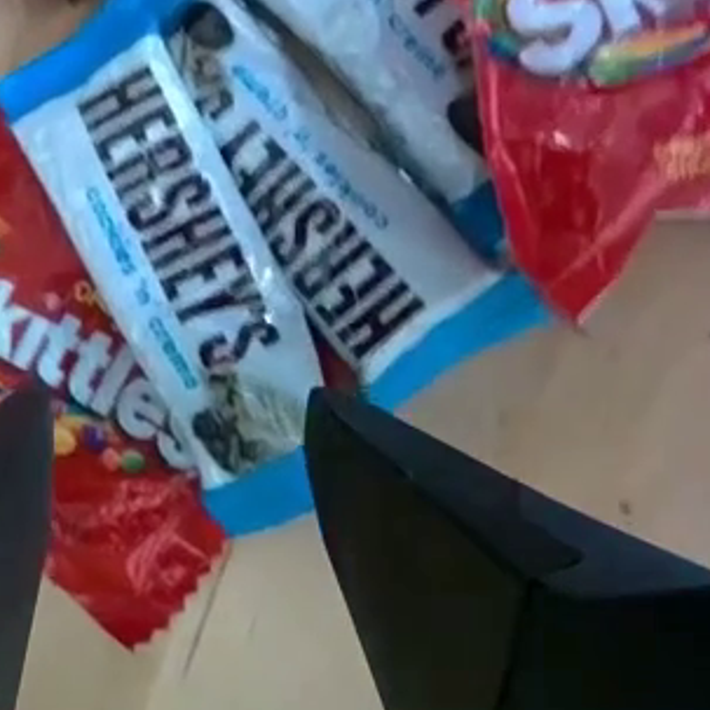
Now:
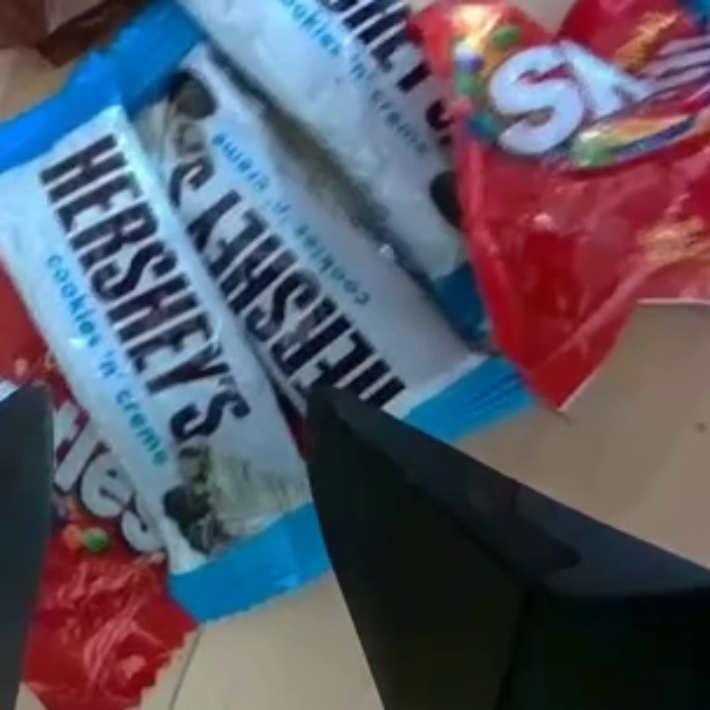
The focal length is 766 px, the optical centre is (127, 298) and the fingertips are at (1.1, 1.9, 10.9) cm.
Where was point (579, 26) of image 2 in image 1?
out of view
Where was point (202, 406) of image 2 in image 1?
[230, 334]
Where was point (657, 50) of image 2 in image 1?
out of view
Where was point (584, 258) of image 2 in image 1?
[600, 174]
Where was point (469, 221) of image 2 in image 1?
[488, 141]
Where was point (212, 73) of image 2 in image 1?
[228, 3]
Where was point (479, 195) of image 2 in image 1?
[497, 115]
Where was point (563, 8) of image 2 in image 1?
out of view
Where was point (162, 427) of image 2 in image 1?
[192, 354]
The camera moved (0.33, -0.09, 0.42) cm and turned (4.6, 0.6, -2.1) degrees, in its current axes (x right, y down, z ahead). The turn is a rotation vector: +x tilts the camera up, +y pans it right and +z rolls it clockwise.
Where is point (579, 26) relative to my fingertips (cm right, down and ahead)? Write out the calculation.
Same point in image 1: out of view, so can't triangulate
Depth ≈ 12.2 cm
Right of the camera = (x - centre x) · depth / focal length = (579 - 127) · 12.2 / 766 = 7.2 cm
Down from the camera = (y - centre y) · depth / focal length = (26 - 298) · 12.2 / 766 = -4.3 cm
From the fingertips = (right, down, depth) - fingertips = (7.2, -4.3, 12.2) - (1.1, 1.9, 10.9) = (6.1, -6.2, 1.3) cm
Would the fingertips close on that exact spot? no
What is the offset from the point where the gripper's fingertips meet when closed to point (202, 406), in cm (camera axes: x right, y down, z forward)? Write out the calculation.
Same point in image 1: (230, 334)
Lens distortion: small
Without the rotation = (230, 334) rotated by (-4.6, -0.6, 2.1) degrees = (220, 400)
Shift in x = 220 - 202 = 18 px
Pixels from centre = 220 - 127 = 93 px
Depth = (focal length · move right - pixels from centre · move ahead) / shift = (766 · 0.33 - 93 · 0.42) / 18 = (252.78 - 39.06) / 18 = 213.72 / 18 = 11.9 cm
Right of the camera = (x - centre x) · depth / focal length = (202 - 127) · 11.9 / 766 = 1.2 cm
Down from the camera = (y - centre y) · depth / focal length = (406 - 298) · 11.9 / 766 = 1.7 cm
From the fingertips = (right, down, depth) - fingertips = (1.2, 1.7, 11.9) - (1.1, 1.9, 10.9) = (0.1, -0.2, 1.0) cm
Would the fingertips close on that exact spot? maybe
